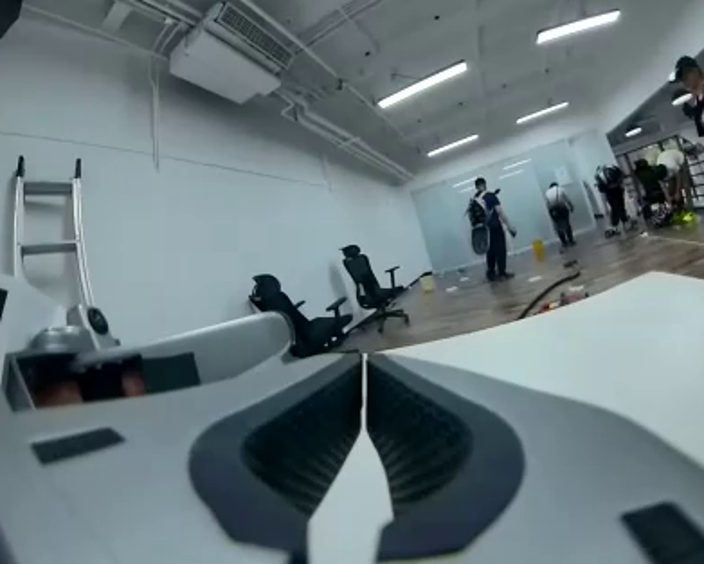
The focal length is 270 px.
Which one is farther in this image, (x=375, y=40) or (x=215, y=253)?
(x=375, y=40)

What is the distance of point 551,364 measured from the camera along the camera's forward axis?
361mm

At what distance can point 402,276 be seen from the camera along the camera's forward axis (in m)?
5.818

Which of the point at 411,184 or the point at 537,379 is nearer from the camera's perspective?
the point at 537,379

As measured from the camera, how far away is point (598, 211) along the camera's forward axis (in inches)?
192.80

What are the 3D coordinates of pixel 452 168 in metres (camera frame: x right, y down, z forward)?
(2.549, -2.767, 6.137)

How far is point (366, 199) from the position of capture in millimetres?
5150

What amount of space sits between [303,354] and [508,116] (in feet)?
22.608

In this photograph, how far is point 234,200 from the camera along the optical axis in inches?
99.93

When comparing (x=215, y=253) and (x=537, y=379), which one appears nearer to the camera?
(x=537, y=379)

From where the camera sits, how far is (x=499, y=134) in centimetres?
550.4

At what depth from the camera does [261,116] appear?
119.03 inches

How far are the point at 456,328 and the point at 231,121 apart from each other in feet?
11.273

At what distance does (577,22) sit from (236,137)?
4.482 metres

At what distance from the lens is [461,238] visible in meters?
6.338

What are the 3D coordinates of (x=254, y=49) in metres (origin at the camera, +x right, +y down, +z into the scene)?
(-0.908, -2.023, 1.800)

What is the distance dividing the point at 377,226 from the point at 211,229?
3.570 metres
